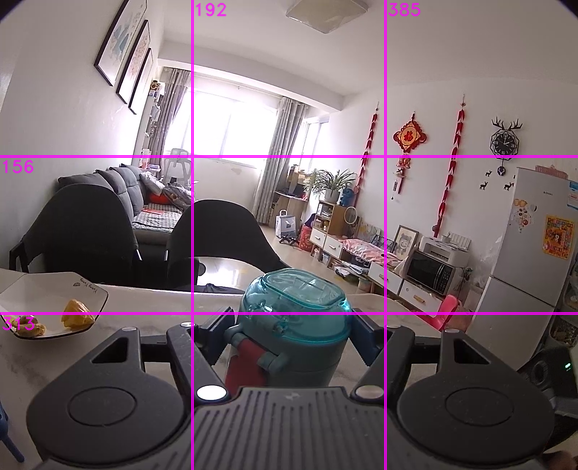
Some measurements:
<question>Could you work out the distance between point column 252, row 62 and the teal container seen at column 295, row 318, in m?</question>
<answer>~4.03 meters</answer>
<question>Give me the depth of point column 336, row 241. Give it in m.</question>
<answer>~3.18 meters</answer>
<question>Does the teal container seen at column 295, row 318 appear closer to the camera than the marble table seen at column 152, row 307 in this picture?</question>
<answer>yes</answer>
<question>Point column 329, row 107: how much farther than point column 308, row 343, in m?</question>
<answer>~3.66 meters</answer>
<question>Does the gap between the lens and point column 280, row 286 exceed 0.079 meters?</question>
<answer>yes</answer>
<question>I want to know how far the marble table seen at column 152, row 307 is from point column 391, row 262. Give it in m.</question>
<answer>~2.44 meters</answer>
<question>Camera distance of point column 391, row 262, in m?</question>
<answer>~2.53 meters</answer>
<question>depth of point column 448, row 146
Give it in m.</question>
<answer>~2.21 meters</answer>
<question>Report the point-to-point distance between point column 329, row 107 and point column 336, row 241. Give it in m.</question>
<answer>~2.17 meters</answer>
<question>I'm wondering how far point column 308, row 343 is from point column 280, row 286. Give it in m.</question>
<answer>~0.03 meters</answer>
